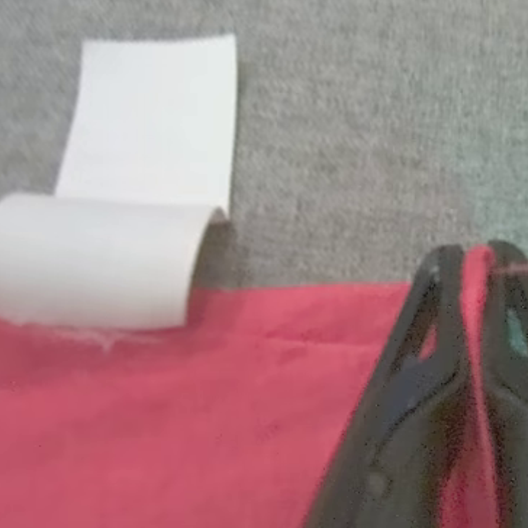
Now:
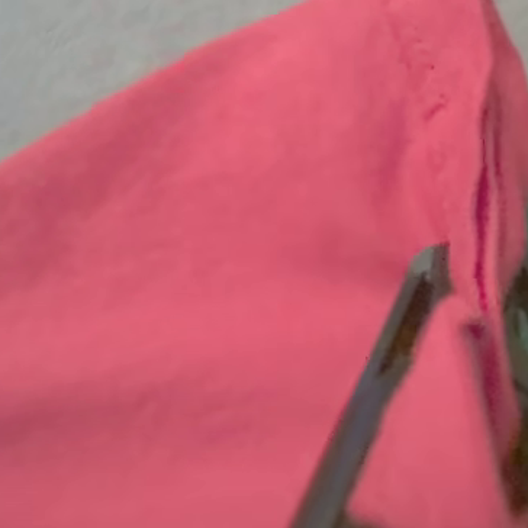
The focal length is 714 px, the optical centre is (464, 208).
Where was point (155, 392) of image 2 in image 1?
out of view
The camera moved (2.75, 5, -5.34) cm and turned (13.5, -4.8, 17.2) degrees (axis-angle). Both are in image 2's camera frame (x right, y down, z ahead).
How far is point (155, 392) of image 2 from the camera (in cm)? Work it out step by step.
Same point in image 1: out of view, so can't triangulate
Depth by eye: about 10.5 cm
